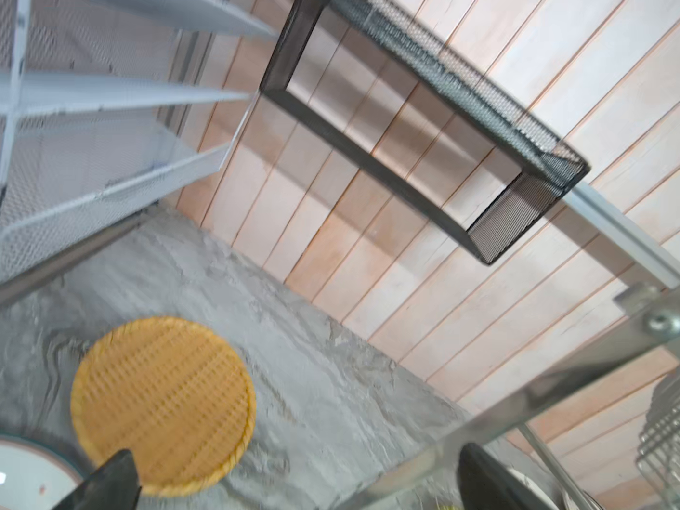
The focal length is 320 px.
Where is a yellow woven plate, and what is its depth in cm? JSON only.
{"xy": [163, 390], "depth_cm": 33.5}
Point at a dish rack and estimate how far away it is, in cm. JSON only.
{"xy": [57, 57], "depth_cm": 28.0}
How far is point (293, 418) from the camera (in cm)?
40.6
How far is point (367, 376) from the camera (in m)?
0.538
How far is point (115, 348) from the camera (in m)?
0.328
